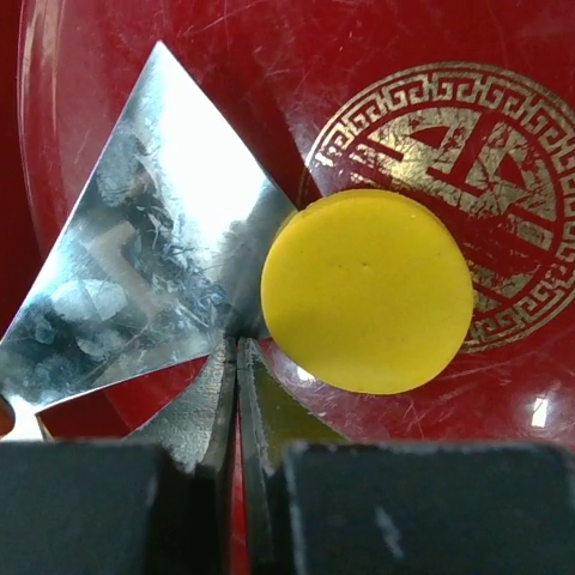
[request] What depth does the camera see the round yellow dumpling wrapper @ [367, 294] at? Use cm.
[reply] 12.1 cm
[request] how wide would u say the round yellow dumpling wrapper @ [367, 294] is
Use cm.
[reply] 4.9 cm
